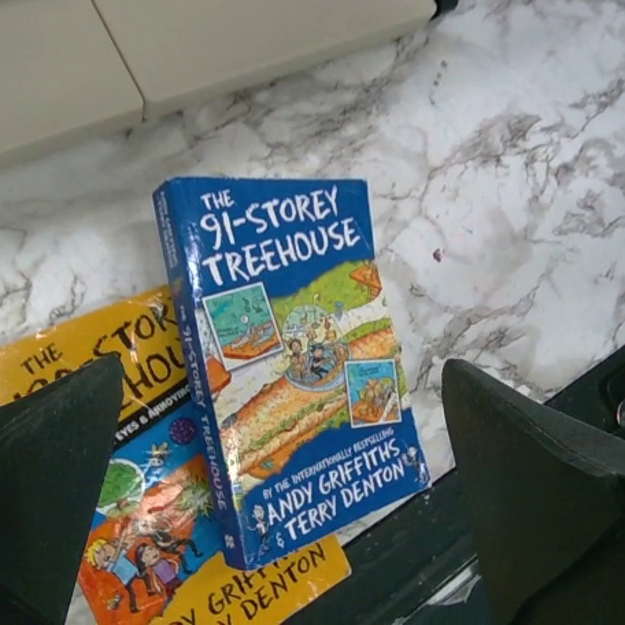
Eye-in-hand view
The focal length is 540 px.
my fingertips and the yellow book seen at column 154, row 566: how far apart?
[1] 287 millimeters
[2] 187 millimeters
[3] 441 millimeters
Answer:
[2]
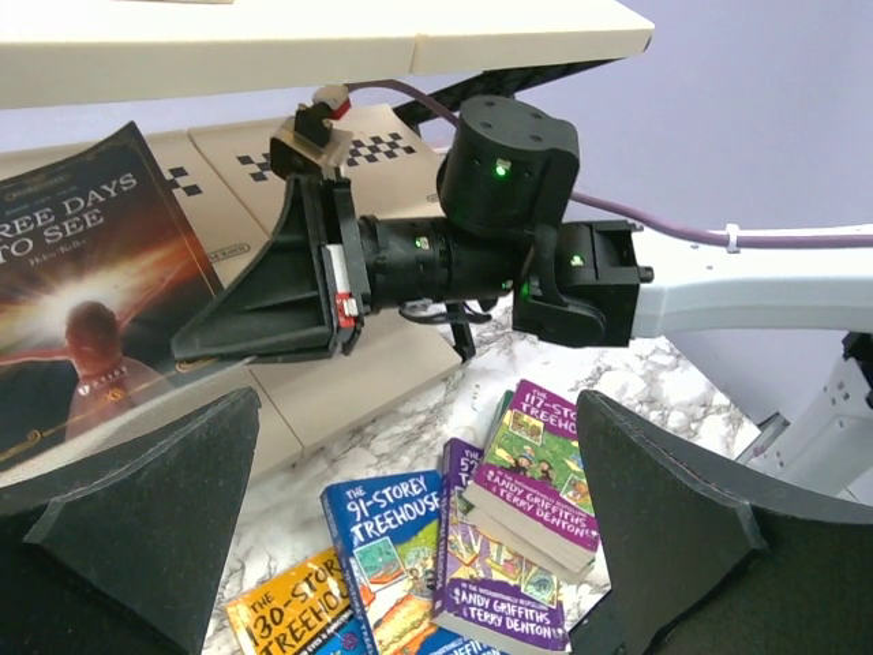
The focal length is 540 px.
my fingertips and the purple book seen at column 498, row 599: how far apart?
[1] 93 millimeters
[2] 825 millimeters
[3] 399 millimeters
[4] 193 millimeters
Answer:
[3]
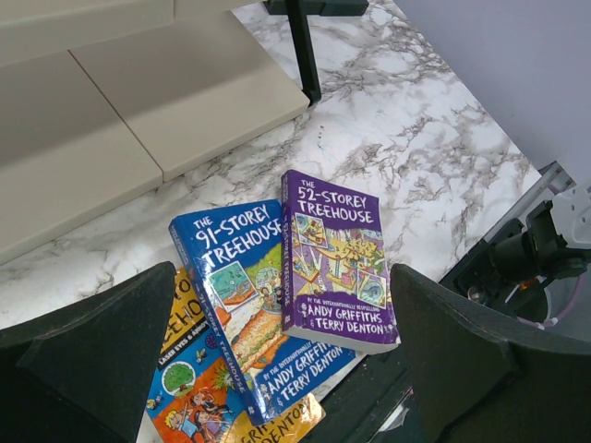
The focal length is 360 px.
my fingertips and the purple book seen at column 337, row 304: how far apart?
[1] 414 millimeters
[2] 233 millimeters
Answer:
[2]
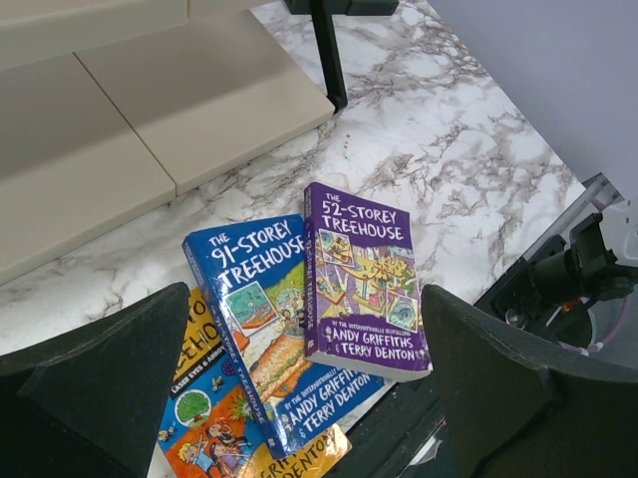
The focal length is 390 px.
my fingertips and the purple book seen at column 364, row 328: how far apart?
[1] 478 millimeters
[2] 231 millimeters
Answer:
[2]
